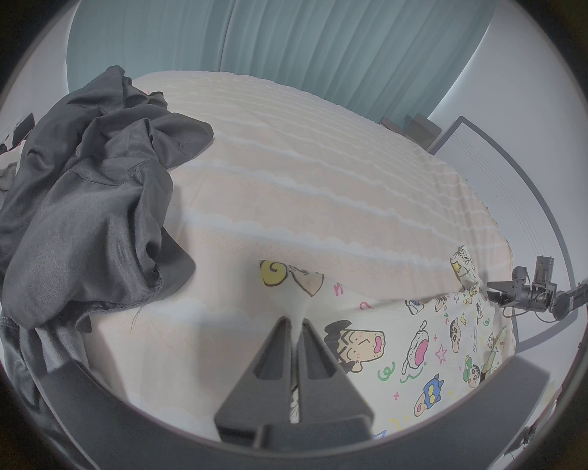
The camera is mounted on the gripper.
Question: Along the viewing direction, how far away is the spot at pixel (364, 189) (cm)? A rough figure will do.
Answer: ~24 cm.

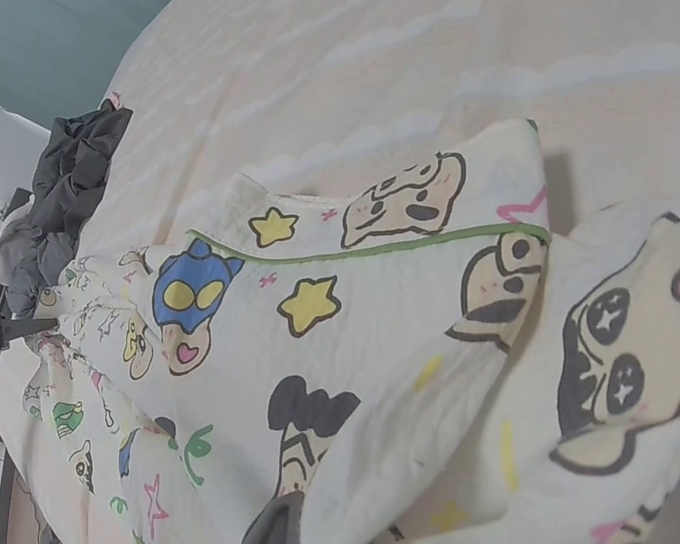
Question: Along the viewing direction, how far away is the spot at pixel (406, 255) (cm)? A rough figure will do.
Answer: ~13 cm.

